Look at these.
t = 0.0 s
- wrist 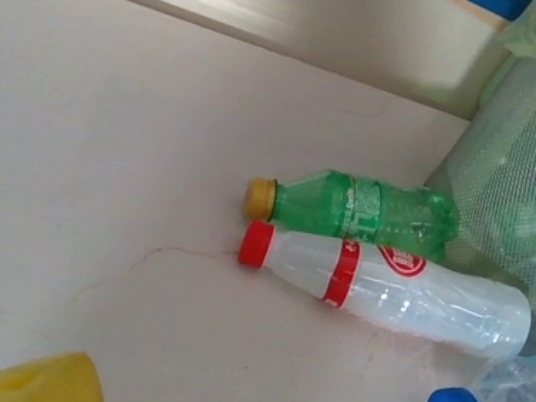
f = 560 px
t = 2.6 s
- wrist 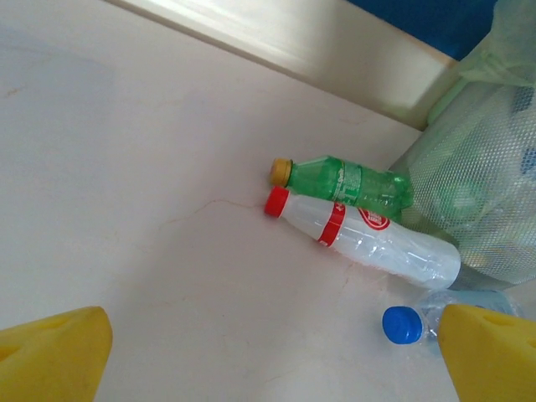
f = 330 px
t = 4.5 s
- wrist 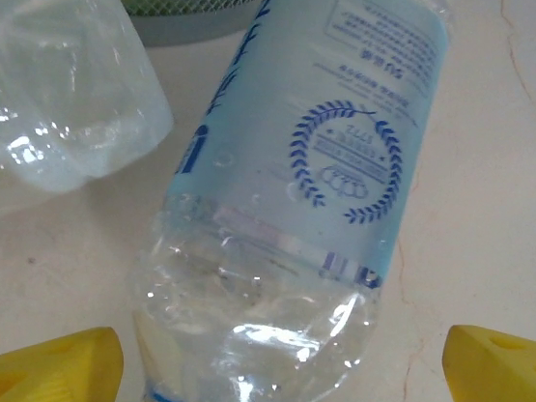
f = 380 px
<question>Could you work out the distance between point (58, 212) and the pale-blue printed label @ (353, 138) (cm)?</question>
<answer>9.1</answer>
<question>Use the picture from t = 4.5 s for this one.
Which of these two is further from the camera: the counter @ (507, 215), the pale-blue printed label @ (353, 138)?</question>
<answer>counter</answer>
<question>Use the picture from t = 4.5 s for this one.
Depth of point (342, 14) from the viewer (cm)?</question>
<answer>9.2</answer>
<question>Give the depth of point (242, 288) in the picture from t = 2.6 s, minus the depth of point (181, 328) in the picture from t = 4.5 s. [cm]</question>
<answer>21.0</answer>
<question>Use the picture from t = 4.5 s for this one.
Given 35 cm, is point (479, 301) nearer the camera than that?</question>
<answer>Yep</answer>
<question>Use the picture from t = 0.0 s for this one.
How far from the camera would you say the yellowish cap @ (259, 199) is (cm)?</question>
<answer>39.7</answer>
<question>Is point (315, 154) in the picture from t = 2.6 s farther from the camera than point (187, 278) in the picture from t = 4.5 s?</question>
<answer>Yep</answer>
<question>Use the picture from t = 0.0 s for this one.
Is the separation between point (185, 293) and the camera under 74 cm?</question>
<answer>Yep</answer>
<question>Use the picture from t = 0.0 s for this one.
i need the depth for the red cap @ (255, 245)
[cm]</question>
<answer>36.8</answer>
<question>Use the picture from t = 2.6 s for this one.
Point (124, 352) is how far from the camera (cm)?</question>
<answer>21.9</answer>
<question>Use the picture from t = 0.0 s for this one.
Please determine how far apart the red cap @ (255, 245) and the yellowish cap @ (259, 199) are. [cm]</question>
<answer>4.1</answer>
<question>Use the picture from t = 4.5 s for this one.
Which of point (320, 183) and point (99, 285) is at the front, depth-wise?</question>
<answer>point (320, 183)</answer>
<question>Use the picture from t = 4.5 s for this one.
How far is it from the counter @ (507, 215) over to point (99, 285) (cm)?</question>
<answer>16.4</answer>
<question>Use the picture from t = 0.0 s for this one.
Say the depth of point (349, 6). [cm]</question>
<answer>60.2</answer>
